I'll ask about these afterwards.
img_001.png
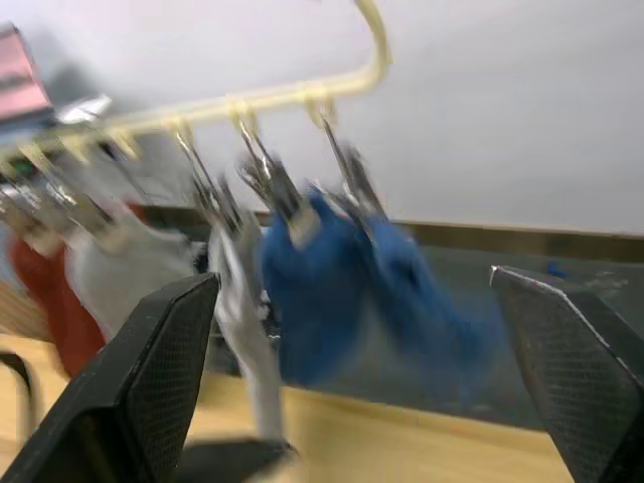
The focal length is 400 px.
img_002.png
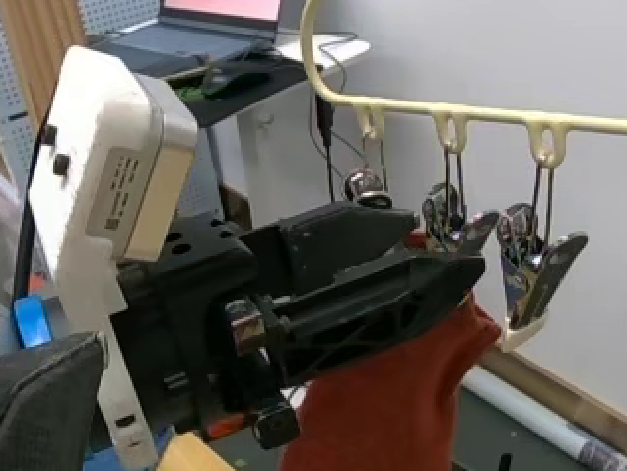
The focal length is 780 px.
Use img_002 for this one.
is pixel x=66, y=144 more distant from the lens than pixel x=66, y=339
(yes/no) yes
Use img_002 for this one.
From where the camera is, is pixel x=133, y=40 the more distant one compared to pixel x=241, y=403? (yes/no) yes
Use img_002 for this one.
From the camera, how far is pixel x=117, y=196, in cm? The distance between the lens and pixel x=117, y=196 is 16.8 cm.
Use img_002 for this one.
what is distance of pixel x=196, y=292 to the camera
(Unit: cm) Relative to the camera, pixel x=196, y=292 sits at a depth of 19.4 cm.
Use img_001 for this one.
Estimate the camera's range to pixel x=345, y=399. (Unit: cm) From where the picture was taken, pixel x=345, y=399 is about 34.1 cm away.
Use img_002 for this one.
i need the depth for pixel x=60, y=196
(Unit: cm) The distance between the camera and pixel x=60, y=196 comes out to 17.6 cm.
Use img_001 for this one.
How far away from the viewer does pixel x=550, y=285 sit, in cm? The depth of pixel x=550, y=285 is 7.7 cm.
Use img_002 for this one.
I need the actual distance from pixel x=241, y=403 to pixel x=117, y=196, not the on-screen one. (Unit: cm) Pixel x=117, y=196 lies at a distance from pixel x=241, y=403 of about 7.1 cm.
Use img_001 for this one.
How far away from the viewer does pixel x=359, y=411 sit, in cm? The camera is separated from pixel x=359, y=411 by 33.0 cm.
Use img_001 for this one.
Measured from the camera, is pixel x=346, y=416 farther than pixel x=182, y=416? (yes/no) yes
